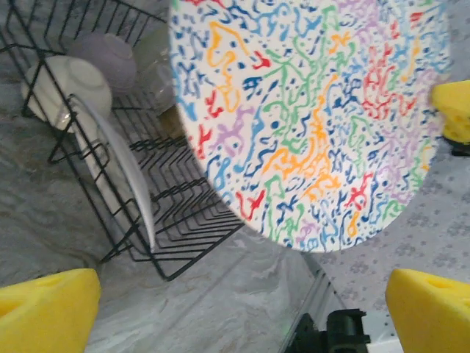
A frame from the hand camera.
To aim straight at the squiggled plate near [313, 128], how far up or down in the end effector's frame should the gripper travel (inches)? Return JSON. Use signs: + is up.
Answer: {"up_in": 0.7}
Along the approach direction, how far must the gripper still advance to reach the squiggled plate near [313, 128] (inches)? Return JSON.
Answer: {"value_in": 4.8}
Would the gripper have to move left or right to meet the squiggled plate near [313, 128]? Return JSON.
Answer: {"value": "right"}
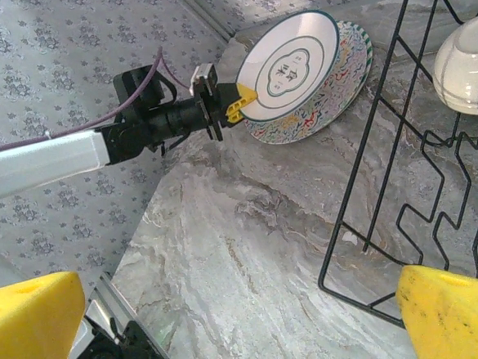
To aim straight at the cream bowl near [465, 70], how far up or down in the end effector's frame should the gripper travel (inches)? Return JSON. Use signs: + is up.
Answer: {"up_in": 0.8}
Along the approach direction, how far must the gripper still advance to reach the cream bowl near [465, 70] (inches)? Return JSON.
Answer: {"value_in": 10.4}
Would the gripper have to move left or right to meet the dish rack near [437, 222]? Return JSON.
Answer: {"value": "right"}
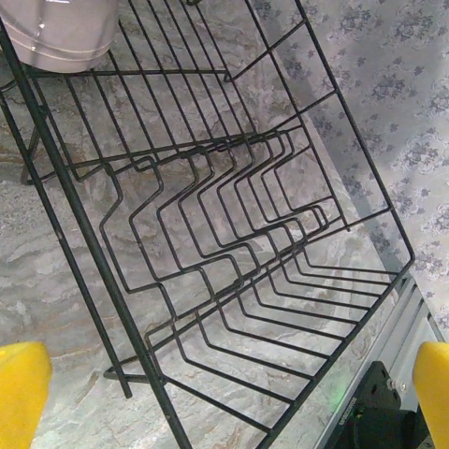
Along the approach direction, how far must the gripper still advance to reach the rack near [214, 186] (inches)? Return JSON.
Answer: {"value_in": 12.0}
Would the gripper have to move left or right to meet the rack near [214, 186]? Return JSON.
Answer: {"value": "left"}
